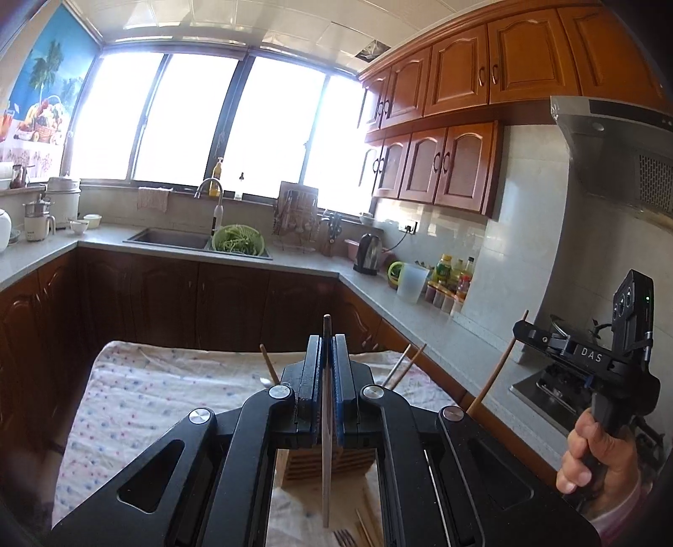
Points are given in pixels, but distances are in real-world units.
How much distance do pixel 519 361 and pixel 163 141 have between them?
2.377 metres

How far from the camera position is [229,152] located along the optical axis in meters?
1.637

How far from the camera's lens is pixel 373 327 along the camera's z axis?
1027 mm

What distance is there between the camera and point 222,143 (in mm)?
1595

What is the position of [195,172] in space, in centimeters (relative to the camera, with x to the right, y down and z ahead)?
(-92.5, -75.1, 161.1)

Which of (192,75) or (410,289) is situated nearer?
(410,289)

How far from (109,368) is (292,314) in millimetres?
1026

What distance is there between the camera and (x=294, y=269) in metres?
1.291

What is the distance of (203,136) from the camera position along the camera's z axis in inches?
60.90

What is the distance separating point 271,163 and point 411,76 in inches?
45.28

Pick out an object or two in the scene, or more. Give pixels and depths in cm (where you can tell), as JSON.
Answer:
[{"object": "sink", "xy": [168, 239]}, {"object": "stove hob", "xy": [540, 394]}, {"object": "slatted wooden utensil holder", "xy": [311, 467], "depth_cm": 27.4}, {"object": "green colander", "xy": [238, 240], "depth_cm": 140.5}, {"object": "fork", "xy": [345, 537]}, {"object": "kettle", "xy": [368, 253], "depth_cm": 146.3}]

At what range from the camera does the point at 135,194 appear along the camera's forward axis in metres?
1.330

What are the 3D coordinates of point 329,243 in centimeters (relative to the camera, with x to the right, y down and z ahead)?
(4.1, -21.4, 171.0)

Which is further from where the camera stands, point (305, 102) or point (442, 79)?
point (305, 102)

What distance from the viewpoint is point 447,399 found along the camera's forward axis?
0.547 m

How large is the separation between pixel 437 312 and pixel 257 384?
0.863 metres

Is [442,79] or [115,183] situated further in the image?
[115,183]

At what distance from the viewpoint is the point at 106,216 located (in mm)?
1273
